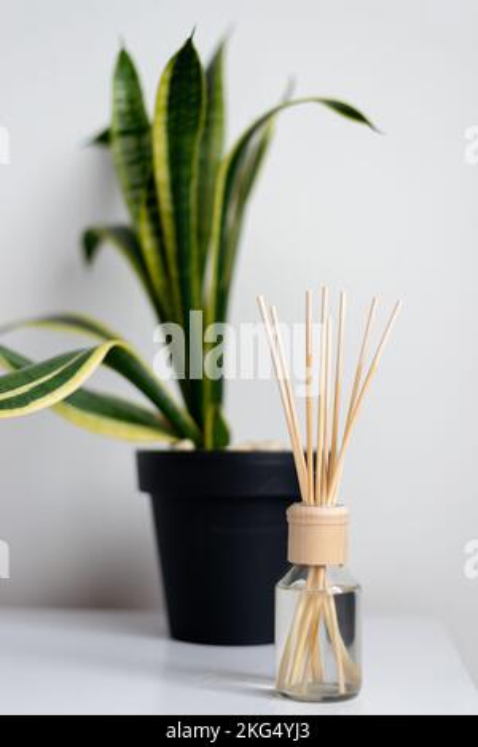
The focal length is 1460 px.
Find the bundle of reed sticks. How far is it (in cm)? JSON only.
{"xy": [322, 475], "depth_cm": 88.8}
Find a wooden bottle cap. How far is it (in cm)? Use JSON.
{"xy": [317, 535], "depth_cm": 87.3}
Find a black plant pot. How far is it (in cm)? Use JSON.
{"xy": [220, 540], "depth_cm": 100.6}
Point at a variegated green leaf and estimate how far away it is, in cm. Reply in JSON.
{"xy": [182, 187], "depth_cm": 106.9}
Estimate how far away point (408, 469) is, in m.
1.18
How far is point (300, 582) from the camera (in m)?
0.88
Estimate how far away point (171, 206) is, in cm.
107.8
